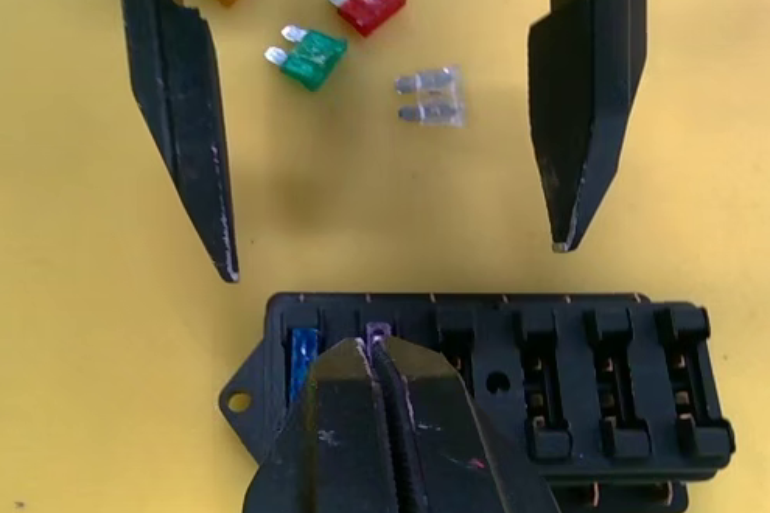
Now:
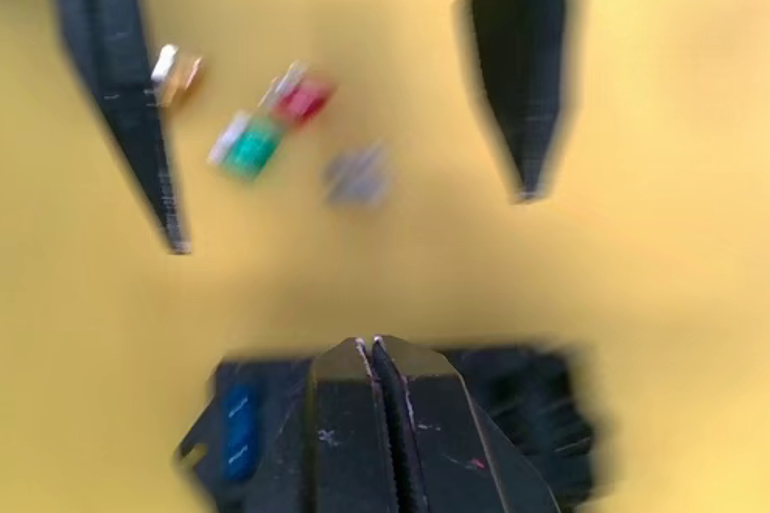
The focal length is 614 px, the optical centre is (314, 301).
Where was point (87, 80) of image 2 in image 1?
moved
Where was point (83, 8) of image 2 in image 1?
moved
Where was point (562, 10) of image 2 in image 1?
moved
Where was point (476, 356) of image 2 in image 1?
[580, 303]
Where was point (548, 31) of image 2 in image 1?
moved
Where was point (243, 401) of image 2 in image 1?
[309, 338]
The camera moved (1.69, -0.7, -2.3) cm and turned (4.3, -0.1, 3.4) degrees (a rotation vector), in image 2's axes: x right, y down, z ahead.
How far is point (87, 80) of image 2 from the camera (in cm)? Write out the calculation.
Same point in image 1: it moved, so can't triangulate
Depth ≈ 11.0 cm
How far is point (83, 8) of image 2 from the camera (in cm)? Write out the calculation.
Same point in image 1: it moved, so can't triangulate
Depth ≈ 10.9 cm
